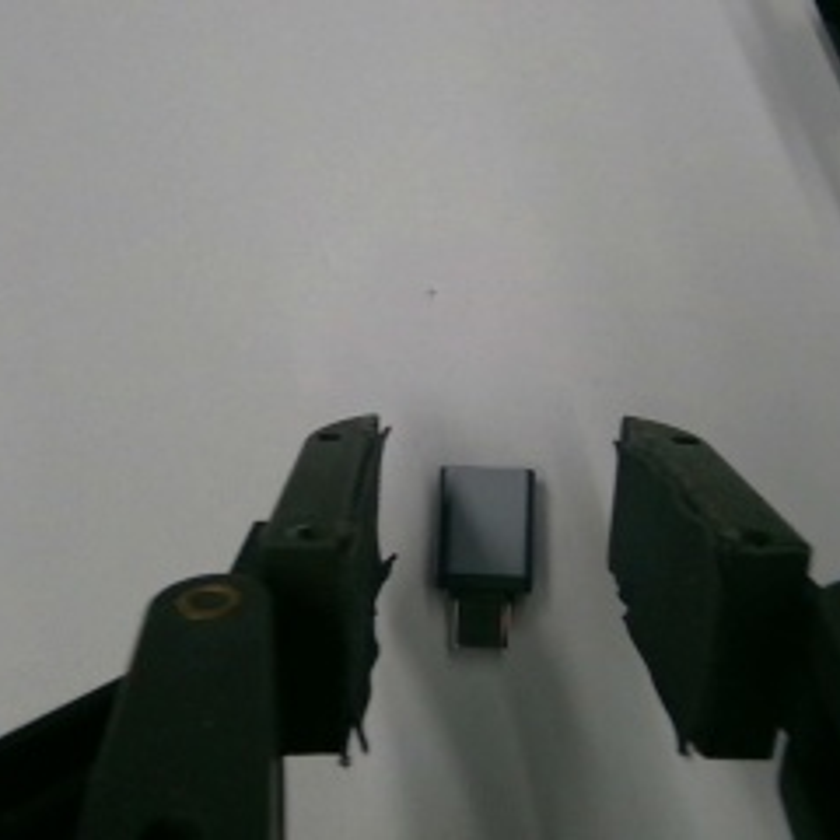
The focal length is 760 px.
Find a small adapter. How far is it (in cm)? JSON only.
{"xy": [481, 568], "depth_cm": 11.0}
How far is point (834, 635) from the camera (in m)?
0.059
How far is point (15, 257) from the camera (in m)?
0.139
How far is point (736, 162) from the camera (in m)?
0.131
